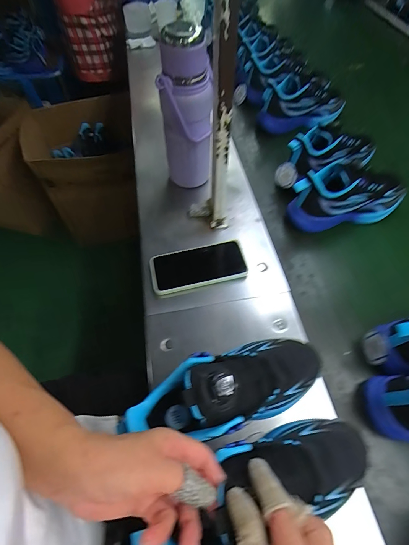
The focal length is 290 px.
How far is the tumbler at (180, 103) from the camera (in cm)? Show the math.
Edges: (180, 19), (189, 188)
Physical size: about 31.3 cm
Size in pixels = sqrt((189 - 180)^2 + (188 - 19)^2) = 169 px
Depth = focal length * physical size / size in pixels = 290 * 31.3 / 169 = 53.7 cm
